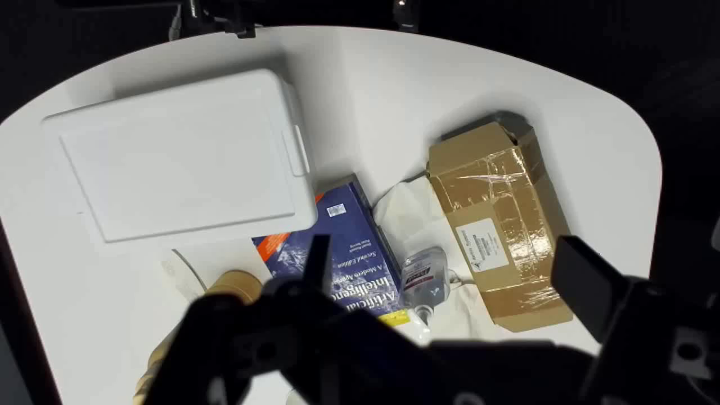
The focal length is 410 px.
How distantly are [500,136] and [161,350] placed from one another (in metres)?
0.506

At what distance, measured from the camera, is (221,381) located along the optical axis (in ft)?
0.283

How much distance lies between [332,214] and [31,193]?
51.9 centimetres

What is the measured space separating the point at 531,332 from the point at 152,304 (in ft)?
2.182

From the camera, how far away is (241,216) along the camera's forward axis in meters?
0.526

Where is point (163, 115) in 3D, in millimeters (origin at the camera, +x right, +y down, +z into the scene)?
(-241, -107, 499)

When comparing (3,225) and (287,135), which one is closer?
(287,135)

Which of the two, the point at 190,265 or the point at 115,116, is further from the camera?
the point at 190,265

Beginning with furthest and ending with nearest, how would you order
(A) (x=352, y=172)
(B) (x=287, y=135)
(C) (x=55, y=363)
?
(C) (x=55, y=363)
(A) (x=352, y=172)
(B) (x=287, y=135)

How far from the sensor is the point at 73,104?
62.0cm

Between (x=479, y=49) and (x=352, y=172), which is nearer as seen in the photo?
(x=479, y=49)

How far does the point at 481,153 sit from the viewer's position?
0.529 metres

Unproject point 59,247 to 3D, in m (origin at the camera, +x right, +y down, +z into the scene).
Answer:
(-0.535, 0.077, 0.727)

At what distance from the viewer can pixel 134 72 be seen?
0.595 meters

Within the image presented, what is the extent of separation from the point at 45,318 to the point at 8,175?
286mm

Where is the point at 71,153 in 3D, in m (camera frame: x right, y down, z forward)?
(-0.375, -0.064, 0.531)

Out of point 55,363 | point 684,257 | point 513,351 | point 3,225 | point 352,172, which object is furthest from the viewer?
point 684,257

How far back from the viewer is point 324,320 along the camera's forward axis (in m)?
0.096

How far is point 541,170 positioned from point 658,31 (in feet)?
3.063

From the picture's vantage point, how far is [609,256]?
629mm

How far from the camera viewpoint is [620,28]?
116.1cm

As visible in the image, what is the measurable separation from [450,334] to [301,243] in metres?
0.298

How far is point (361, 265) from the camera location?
24.65 inches
